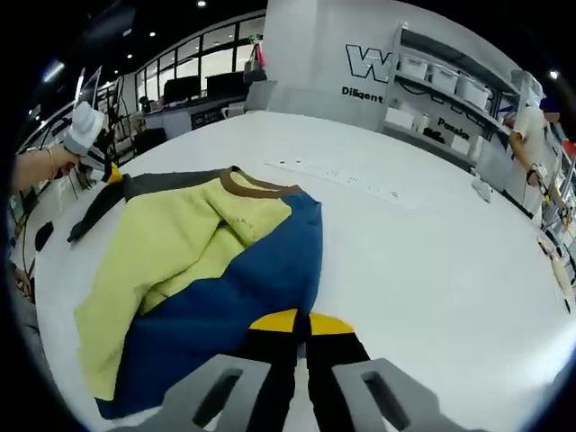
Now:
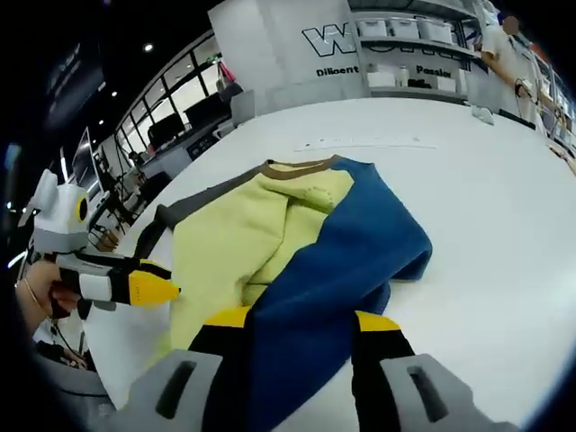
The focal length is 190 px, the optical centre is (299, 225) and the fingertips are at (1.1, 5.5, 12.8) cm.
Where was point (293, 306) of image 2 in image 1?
[174, 329]
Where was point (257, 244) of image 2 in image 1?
[174, 255]
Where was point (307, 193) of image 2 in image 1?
[234, 223]
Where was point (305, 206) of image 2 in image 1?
[231, 233]
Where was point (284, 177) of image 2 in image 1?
[235, 192]
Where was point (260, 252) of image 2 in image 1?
[171, 265]
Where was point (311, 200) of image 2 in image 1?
[236, 230]
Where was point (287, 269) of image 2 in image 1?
[183, 292]
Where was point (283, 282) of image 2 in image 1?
[176, 303]
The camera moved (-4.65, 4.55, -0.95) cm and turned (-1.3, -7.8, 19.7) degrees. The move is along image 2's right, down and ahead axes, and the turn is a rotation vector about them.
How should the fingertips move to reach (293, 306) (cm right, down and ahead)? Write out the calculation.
In image 1: (174, 329)
Lens distortion: too large to triangulate
Depth ≈ 12.0 cm
Right of the camera ≈ -0.4 cm
Down from the camera ≈ 5.4 cm
Offset = (right, down, depth) - fingertips = (-0.4, 5.4, 12.0) - (1.1, 5.5, 12.8) = (-1.5, -0.1, -0.8) cm
Between the fingers? yes
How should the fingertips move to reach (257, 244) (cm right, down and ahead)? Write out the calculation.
In image 1: (174, 255)
Lens distortion: too large to triangulate
Depth ≈ 19.7 cm
Right of the camera = (x - centre x) * depth / focal length = (257 - 299) * 19.7 / 190 = -4.4 cm
Down from the camera = (y - centre y) * depth / focal length = (244 - 225) * 19.7 / 190 = 2.0 cm
Offset = (right, down, depth) - fingertips = (-4.4, 2.0, 19.7) - (1.1, 5.5, 12.8) = (-5.5, -3.5, 6.9) cm
Between the fingers? no
